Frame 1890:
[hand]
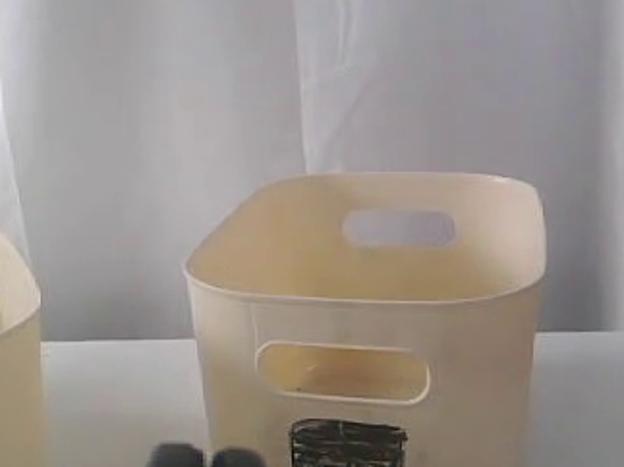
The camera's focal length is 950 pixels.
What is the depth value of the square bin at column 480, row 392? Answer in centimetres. 44.3
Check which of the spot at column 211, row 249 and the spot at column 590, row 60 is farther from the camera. spot at column 590, row 60
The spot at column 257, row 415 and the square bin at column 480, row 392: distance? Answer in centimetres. 10.7
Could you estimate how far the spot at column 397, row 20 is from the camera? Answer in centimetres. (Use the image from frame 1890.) 74.8
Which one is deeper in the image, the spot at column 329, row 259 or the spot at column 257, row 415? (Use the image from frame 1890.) spot at column 329, row 259
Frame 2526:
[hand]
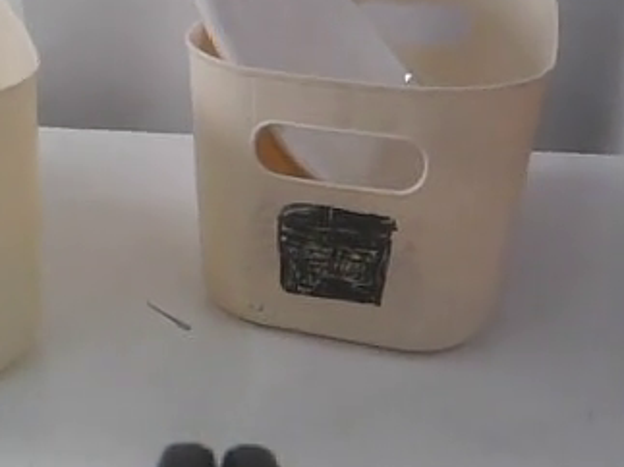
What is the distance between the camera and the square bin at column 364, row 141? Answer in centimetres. 45.2
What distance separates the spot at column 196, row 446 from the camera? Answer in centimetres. 10.9
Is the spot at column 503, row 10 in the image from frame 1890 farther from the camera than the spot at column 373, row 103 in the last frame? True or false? true
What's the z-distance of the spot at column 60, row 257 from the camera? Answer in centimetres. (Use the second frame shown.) 54.9
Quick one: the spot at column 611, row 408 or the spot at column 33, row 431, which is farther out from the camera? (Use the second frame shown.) spot at column 611, row 408
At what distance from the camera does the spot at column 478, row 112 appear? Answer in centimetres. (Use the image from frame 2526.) 40.8
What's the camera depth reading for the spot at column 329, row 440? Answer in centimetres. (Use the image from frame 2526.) 42.8
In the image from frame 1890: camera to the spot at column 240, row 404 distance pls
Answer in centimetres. 47.1
